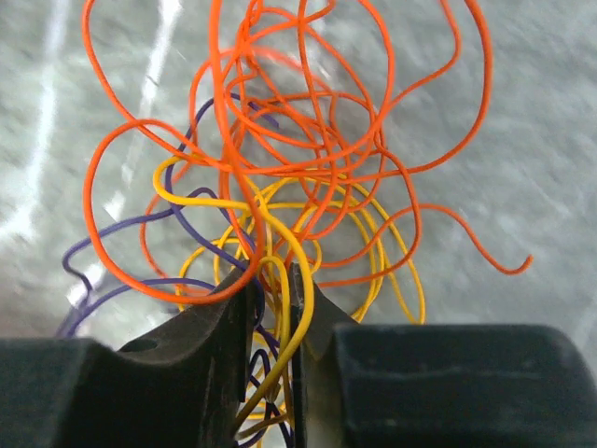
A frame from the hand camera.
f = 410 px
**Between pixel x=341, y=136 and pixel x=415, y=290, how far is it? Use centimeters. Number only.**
7.3

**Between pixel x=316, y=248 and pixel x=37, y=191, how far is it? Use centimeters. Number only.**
11.3

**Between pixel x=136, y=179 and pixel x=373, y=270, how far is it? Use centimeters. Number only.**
10.4

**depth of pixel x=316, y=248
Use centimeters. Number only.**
16.7

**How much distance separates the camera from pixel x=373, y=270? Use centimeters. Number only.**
17.2

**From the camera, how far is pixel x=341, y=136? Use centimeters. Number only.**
16.5

